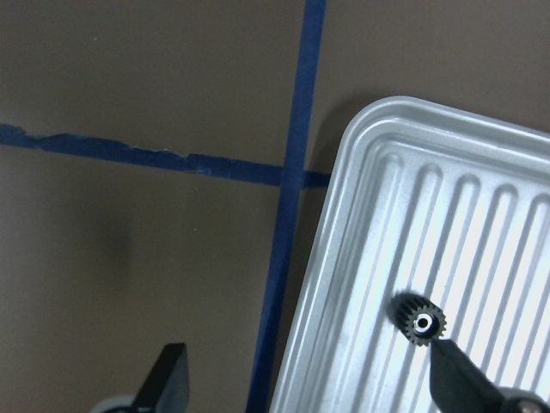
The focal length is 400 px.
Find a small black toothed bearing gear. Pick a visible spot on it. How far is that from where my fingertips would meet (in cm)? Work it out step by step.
Where the fingertips would meet: at (306, 350), depth ~ 16.0 cm
Small black toothed bearing gear: at (418, 318), depth ~ 19.5 cm
Ahead = object depth - fingertip depth = 19.5 - 16.0 = 3.5 cm
Right of the fingertips ~ 5.8 cm
Down from the fingertips ~ -0.3 cm
Straight-line distance = sqrt(ahead**2 + right**2 + down**2) = sqrt(3.5**2 + 5.8**2 + (-0.3)**2) = 6.8 cm
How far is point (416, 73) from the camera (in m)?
0.197
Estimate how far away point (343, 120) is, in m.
0.197
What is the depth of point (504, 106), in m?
0.200
